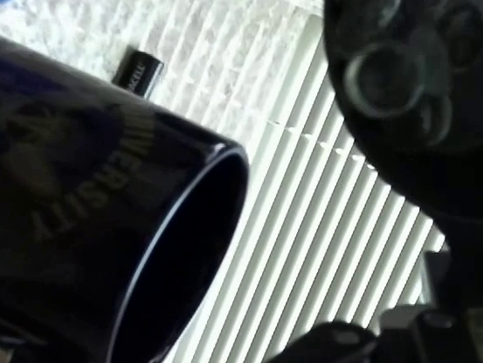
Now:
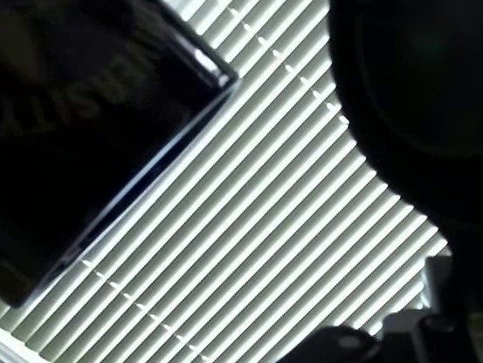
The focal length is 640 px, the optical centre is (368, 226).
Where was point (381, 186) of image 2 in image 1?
out of view
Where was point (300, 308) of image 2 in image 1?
out of view
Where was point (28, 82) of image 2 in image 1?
[47, 194]
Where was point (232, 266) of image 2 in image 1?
out of view
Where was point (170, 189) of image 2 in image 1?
[302, 313]
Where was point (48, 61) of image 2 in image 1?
[59, 173]
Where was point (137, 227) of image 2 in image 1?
hidden
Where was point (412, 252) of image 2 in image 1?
out of view
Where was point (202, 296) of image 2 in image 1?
out of view
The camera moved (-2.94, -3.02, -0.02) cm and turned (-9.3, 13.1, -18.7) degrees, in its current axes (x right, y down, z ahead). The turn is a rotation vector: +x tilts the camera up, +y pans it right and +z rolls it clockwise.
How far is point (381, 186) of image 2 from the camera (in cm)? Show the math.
Match in image 1: out of view, so can't triangulate
Depth by eye ≈ 68.8 cm
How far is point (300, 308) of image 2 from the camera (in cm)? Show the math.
Match in image 1: out of view, so can't triangulate
Depth by eye ≈ 72.7 cm
